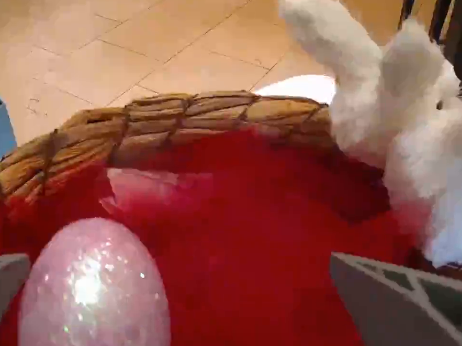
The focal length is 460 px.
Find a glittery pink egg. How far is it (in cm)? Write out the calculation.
Position in the image: (95, 313)
Opposite edges: (19, 324), (169, 324)
Size in pixels = 169 - 19 = 150 px
Physical size: about 4.2 cm
Distance from the camera = focal length * physical size / size in pixels = 460 * 4.2 / 150 = 12.9 cm
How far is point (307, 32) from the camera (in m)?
0.19
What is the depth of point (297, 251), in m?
0.20
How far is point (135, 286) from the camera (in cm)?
12.8
